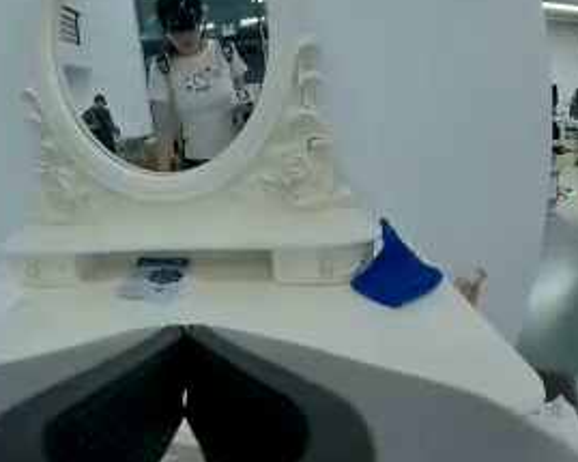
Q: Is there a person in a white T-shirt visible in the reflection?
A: Yes, there is.
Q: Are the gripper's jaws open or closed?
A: Closed or nearly closed
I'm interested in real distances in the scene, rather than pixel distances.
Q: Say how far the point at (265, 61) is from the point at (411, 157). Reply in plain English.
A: The estimated distance from the point at (411, 157) to the point at (265, 61) is 34.7 cm.
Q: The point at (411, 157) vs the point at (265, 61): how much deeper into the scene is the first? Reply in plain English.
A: The point at (411, 157) is more remote from the camera than the point at (265, 61) by 9.9 cm.
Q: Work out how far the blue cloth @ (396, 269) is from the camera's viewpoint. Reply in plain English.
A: Measured from the camera, the blue cloth @ (396, 269) is 53.0 cm away.
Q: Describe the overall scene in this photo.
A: A cream-colored dressing table with carved decoration and a mirror stands against a pale wall, with a blue fabric item and a small patterned packet or cloth on it. The mirror reflects a person in a white T-shirt, with another person further back. The dark gripper is in the foreground, and part of a larger room shows at the right.
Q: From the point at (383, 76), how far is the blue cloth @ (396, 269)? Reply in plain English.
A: Straight-line distance, the point at (383, 76) to the blue cloth @ (396, 269): 35.4 cm.
